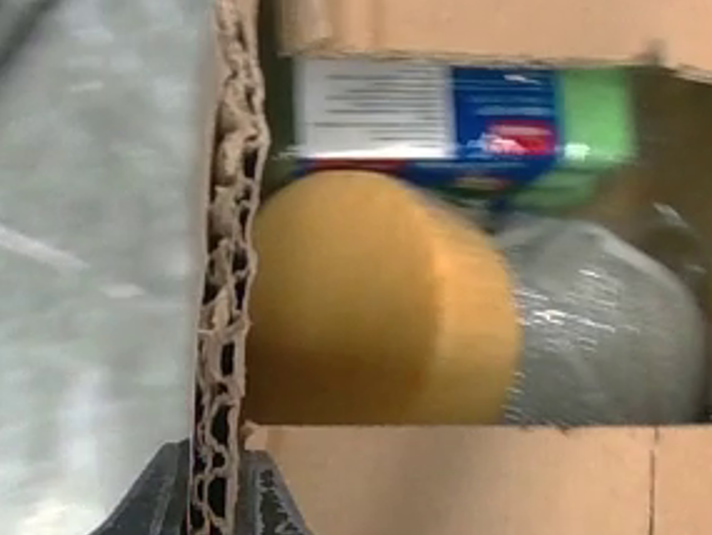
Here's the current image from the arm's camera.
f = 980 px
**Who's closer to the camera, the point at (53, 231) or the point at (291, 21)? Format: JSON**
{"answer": "point at (291, 21)"}

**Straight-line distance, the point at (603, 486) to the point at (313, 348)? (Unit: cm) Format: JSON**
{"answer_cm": 7.5}

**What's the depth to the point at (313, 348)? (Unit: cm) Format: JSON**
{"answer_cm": 24.4}

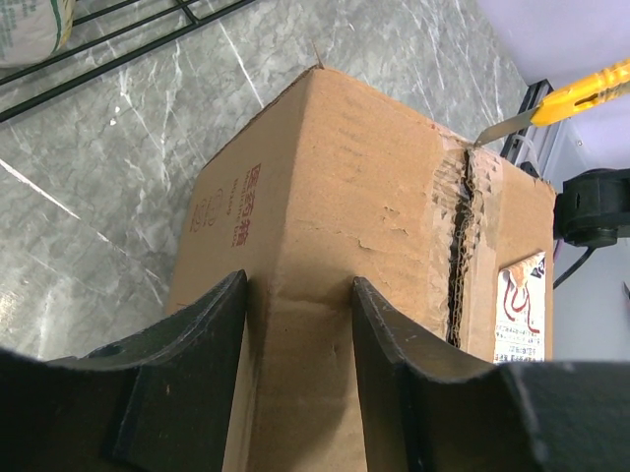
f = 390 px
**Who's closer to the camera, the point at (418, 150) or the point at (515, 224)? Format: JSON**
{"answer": "point at (418, 150)"}

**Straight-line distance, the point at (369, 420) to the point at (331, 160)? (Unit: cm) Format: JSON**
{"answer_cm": 9.2}

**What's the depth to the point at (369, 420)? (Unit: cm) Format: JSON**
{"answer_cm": 10.0}

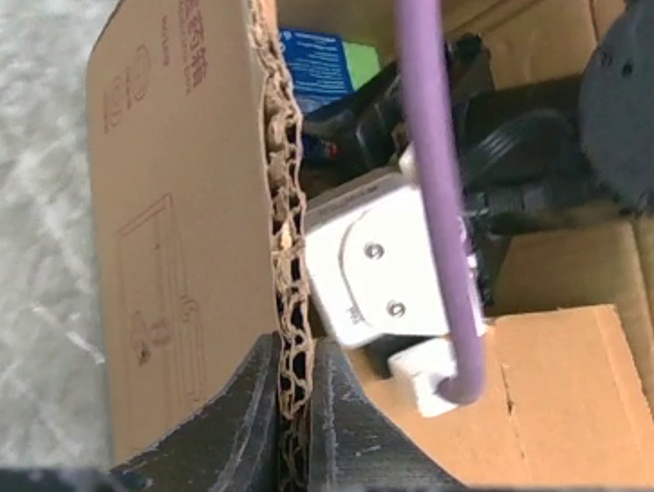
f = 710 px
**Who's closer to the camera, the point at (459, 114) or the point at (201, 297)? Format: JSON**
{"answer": "point at (201, 297)"}

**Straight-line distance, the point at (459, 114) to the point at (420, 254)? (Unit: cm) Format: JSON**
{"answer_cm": 8.3}

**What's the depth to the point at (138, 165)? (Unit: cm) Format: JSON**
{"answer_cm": 25.2}

